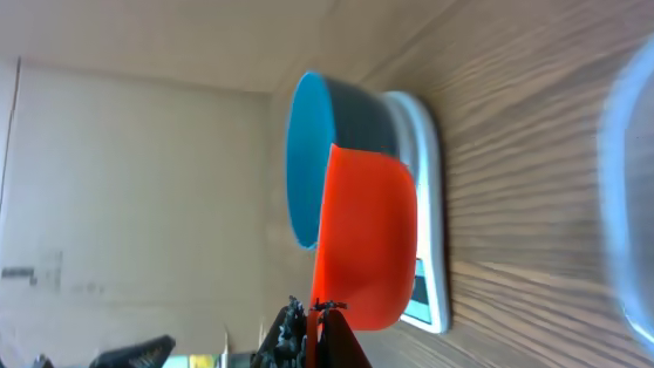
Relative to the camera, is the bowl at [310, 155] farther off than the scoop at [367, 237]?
Yes
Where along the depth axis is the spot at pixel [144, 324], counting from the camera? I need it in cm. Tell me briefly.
From where the picture was taken, the spot at pixel [144, 324] is about 104.0 cm away.
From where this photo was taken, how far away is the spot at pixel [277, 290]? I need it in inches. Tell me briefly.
In this image, the depth of the spot at pixel [277, 290] is roughly 37.3 in.
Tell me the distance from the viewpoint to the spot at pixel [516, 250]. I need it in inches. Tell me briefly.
The estimated depth of the spot at pixel [516, 250] from the camera is 10.0 in.
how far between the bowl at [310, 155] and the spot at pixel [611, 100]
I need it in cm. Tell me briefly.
The distance from the bowl at [310, 155] to the spot at pixel [611, 100] is 29.0 cm.
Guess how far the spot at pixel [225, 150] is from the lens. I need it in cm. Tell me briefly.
In this image, the depth of the spot at pixel [225, 150] is roughly 109.9 cm.
